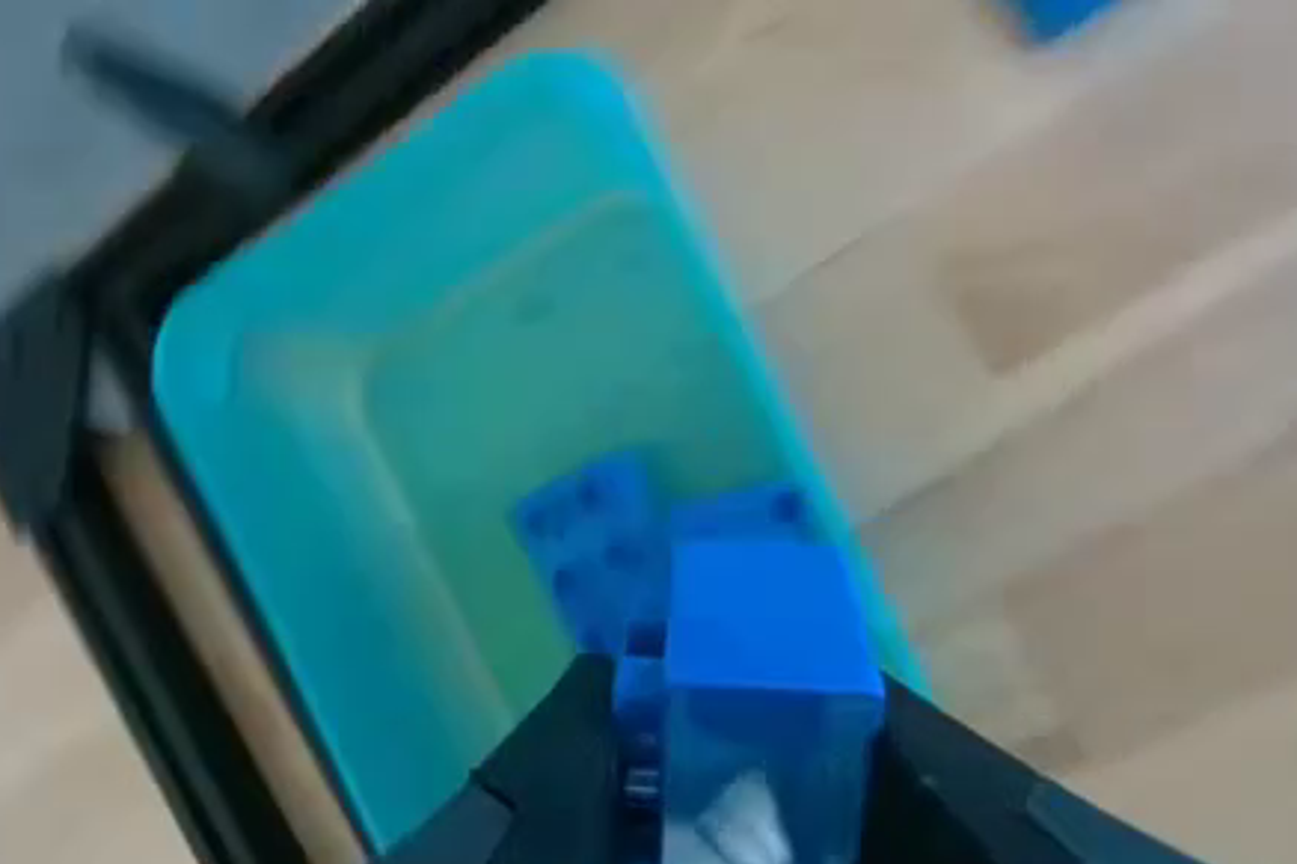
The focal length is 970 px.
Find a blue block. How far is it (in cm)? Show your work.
Position in the image: (773, 672)
Opposite edges: (663, 746), (868, 753)
Apparent size = √((868 − 663)² + (753 − 746)²) = 205 px
Actual size ≈ 1.8 cm
Depth = focal length × actual size / apparent size = 970 × 1.8 / 205 = 8.5 cm
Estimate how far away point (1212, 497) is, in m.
0.223
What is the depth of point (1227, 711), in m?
0.226
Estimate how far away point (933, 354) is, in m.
0.239
